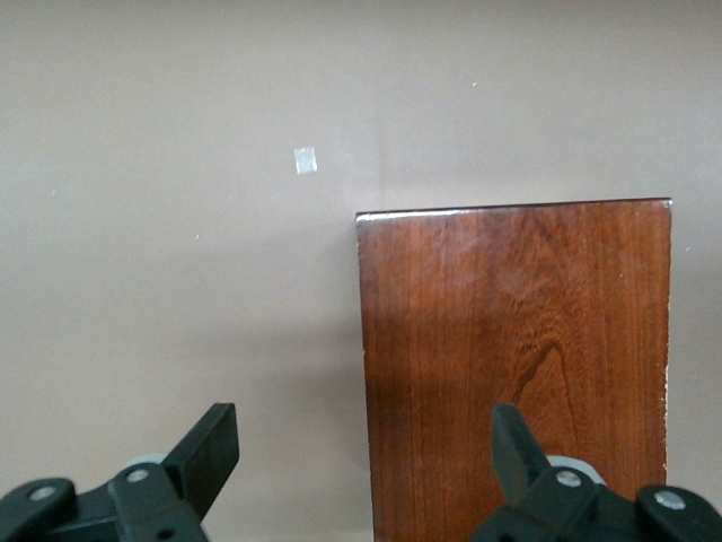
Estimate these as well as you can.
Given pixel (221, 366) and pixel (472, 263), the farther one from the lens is pixel (221, 366).
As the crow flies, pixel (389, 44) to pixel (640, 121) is 32.9 centimetres.
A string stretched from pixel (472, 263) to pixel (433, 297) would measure 4.1 centimetres.
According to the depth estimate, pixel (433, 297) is 35.2 centimetres from the camera.
